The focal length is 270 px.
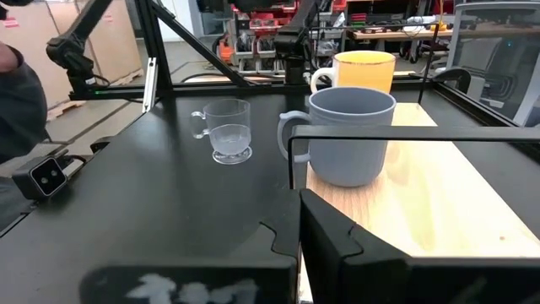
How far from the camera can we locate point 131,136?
55.1 cm

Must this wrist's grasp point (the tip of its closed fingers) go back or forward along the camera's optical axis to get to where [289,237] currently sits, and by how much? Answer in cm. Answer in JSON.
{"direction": "back", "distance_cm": 4.3}

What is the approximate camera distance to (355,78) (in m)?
0.372

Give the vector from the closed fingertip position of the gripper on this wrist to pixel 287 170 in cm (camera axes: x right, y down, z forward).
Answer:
(1.4, 0.6, 30.8)

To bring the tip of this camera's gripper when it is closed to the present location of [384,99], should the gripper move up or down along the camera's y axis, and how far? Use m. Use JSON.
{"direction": "up", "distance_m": 0.076}

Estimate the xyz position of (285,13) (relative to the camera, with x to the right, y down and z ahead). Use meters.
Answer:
(0.120, -1.182, 2.281)

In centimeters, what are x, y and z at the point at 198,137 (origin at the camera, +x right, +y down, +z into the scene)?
(-14.2, -3.2, 53.2)

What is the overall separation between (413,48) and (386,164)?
3.968 metres

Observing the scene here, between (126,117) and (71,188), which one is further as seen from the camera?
(126,117)

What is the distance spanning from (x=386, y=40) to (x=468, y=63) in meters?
0.933

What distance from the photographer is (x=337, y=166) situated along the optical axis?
11.04 inches

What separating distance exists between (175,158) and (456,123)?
0.532 metres

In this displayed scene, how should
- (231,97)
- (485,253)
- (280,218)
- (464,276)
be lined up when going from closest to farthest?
(464,276), (280,218), (485,253), (231,97)

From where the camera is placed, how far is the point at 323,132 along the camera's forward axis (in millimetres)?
120

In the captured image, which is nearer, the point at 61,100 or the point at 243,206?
the point at 243,206

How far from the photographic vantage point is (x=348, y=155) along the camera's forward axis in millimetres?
269

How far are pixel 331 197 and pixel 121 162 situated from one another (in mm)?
359

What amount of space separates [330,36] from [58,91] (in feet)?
9.515

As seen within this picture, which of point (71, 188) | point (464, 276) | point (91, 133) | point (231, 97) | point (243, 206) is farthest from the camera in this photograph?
point (91, 133)

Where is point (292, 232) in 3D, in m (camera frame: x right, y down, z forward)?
(0.005, 0.020, 0.068)

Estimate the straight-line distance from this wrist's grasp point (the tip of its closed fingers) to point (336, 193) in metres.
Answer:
0.201

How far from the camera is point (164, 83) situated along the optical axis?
0.747 meters

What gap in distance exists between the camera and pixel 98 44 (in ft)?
10.655

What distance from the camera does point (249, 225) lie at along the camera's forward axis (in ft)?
1.044

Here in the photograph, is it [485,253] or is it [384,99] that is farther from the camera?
[384,99]

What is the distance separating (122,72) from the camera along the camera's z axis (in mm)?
3572

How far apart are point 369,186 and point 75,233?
35.0 centimetres
